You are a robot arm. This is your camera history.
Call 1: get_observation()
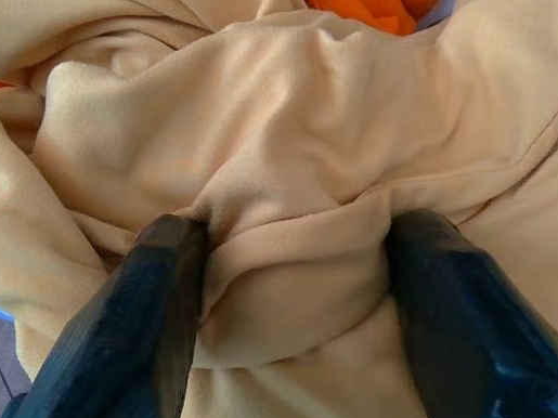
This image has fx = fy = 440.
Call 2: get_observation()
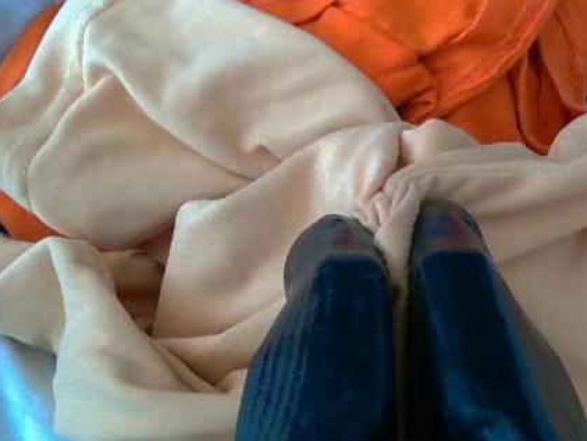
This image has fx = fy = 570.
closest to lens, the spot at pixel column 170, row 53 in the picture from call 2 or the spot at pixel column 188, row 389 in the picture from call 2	the spot at pixel column 188, row 389 in the picture from call 2
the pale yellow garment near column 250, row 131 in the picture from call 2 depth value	131 millimetres
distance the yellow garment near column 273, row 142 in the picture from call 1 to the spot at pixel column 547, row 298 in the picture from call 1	68 millimetres
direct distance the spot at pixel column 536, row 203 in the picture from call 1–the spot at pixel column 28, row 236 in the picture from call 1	111 millimetres
